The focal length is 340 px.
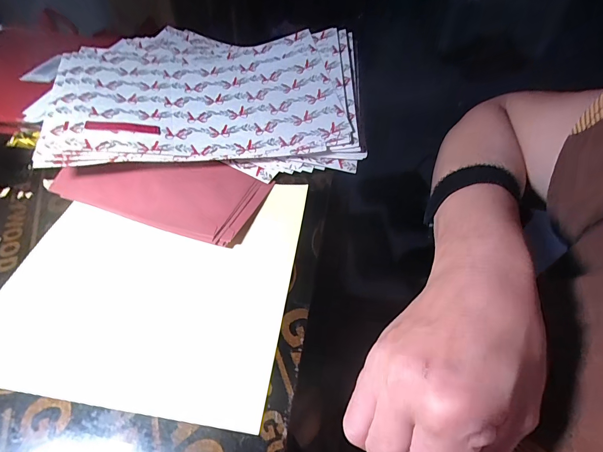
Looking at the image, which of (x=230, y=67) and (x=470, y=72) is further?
(x=470, y=72)

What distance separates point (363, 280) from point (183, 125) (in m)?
0.451

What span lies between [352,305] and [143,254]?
0.436 m

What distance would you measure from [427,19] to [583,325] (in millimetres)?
370

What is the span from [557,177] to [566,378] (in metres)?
0.138

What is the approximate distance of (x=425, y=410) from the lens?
5.75 inches

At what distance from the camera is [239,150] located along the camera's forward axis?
330 millimetres

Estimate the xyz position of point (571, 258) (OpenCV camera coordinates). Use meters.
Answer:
(0.185, 0.022, 0.234)

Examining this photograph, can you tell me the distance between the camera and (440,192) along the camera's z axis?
0.268 metres

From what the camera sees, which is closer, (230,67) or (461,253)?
(461,253)

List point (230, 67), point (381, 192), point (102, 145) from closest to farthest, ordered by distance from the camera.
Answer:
1. point (102, 145)
2. point (230, 67)
3. point (381, 192)

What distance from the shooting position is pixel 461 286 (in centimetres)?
18.1

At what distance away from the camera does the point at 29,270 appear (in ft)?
0.903

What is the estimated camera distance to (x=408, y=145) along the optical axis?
2.412 feet

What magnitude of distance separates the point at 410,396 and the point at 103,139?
0.997ft

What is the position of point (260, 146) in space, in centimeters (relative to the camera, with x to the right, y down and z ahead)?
(-4.0, -7.8, 33.6)

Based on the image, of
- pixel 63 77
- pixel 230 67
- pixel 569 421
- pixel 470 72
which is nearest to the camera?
pixel 569 421

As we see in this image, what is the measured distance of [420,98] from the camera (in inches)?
24.04

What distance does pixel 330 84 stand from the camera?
0.375 m

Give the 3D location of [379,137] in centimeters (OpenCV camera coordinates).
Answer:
(16.0, -18.2, 70.2)

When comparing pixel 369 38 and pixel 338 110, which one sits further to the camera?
pixel 369 38

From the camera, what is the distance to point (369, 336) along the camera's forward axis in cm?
60.4
